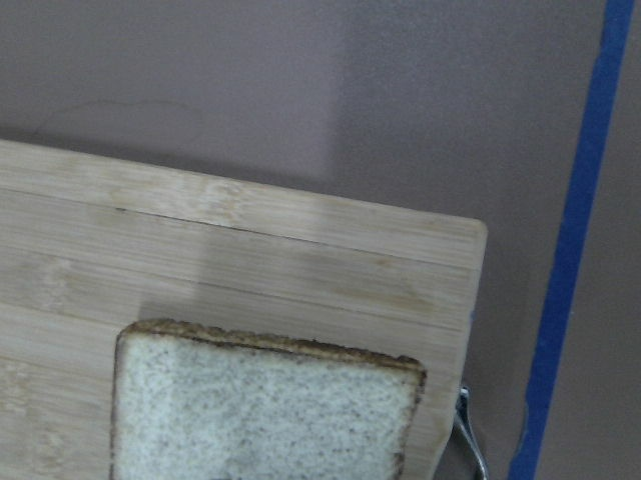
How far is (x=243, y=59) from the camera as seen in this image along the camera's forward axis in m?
0.190

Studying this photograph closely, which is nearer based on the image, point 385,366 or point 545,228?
point 385,366

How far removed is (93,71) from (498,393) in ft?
0.700

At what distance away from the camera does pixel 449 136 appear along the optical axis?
18.3cm

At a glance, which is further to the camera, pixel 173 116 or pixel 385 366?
pixel 173 116

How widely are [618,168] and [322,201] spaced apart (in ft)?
0.375

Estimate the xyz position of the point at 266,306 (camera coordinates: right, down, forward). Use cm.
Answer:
(-2.1, 2.6, 17.4)

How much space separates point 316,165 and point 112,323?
102mm

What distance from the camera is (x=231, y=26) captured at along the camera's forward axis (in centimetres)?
19.0

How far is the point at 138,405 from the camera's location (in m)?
0.162

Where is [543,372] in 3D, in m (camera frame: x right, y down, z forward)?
(0.087, 0.053, 0.182)

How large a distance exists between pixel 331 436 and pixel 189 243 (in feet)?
0.285

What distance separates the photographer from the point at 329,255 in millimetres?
171

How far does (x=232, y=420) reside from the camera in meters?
0.161

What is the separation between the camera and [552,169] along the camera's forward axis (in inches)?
7.05

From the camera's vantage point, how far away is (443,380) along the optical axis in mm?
169

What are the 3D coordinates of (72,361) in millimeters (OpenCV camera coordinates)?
(-98, 49, 183)

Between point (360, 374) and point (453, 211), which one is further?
point (453, 211)

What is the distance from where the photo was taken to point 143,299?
0.179 m

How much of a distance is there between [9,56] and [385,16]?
162 mm

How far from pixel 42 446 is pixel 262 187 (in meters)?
0.137
